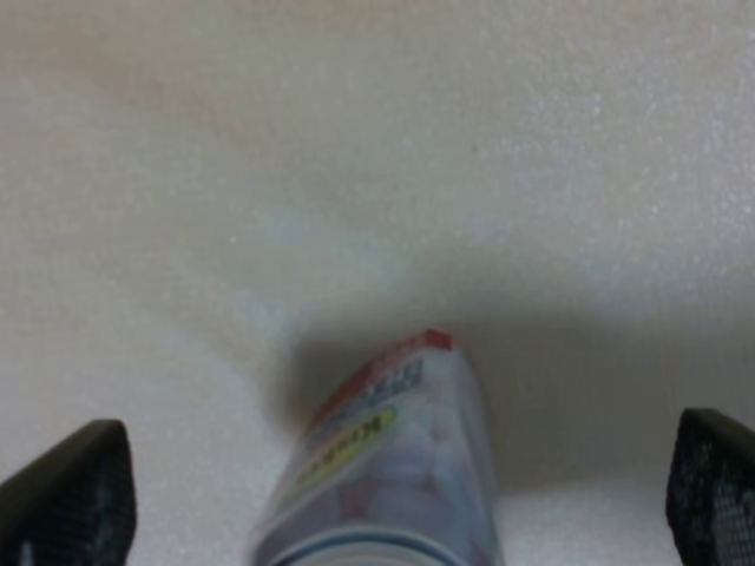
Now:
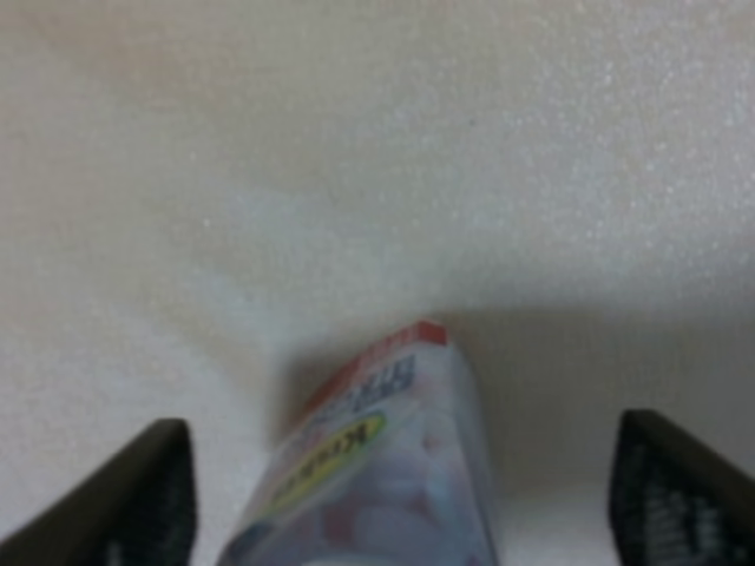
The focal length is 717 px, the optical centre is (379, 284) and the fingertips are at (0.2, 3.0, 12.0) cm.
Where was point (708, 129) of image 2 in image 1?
[688, 154]
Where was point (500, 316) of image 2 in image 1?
[501, 324]
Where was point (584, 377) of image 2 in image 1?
[580, 382]
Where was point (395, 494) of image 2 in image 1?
[406, 477]
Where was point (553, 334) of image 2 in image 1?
[550, 341]
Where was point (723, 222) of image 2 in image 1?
[704, 238]
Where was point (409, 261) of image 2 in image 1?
[417, 273]
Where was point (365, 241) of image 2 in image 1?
[375, 256]
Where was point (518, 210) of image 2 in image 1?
[516, 228]
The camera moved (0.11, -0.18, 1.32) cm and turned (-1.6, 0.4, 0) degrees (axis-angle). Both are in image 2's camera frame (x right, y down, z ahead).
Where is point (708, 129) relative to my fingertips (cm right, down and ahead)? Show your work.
Match in image 1: (688, 154)
Lens distortion: small
With the camera's turn undone = (688, 154) rotated by (1.6, -0.4, 0) degrees = (684, 134)
Parallax in x = 684 - 708 = -24 px
Pixels from centre = 684 - 379 = 305 px
Depth = (focal length * move right - pixels from centre * move ahead) / parallax = (717 * 0.11 - 305 * 1.32) / (-24) = (78.87 - 402.6) / (-24) = -323.73 / (-24) = 13.5 cm
Right of the camera = (x - centre x) * depth / focal length = (708 - 379) * 13.5 / 717 = 6.2 cm
Down from the camera = (y - centre y) * depth / focal length = (129 - 284) * 13.5 / 717 = -2.9 cm
From the fingertips = (right, down, depth) - fingertips = (6.2, -2.9, 13.5) - (0.2, 3.0, 12.0) = (6.0, -5.9, 1.5) cm
If I closed now, would that point be between the fingertips? no
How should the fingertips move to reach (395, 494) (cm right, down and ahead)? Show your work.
Match in image 1: (406, 477)
Lens distortion: small
With the camera's turn undone = (406, 477) rotated by (1.6, -0.4, 0) degrees = (401, 456)
Parallax in y = 456 - 494 = -38 px
Pixels from centre = 456 - 284 = 172 px
Depth = (focal length * move down - pixels from centre * move ahead) / parallax = (717 * (-0.18) - 172 * 1.32) / (-38) = (-129.06 - 227.04) / (-38) = -356.1 / (-38) = 9.4 cm
Right of the camera = (x - centre x) * depth / focal length = (395 - 379) * 9.4 / 717 = 0.2 cm
Down from the camera = (y - centre y) * depth / focal length = (494 - 284) * 9.4 / 717 = 2.8 cm
From the fingertips = (right, down, depth) - fingertips = (0.2, 2.8, 9.4) - (0.2, 3.0, 12.0) = (0.0, -0.2, -2.6) cm
If I closed now, would that point be between the fingertips? maybe
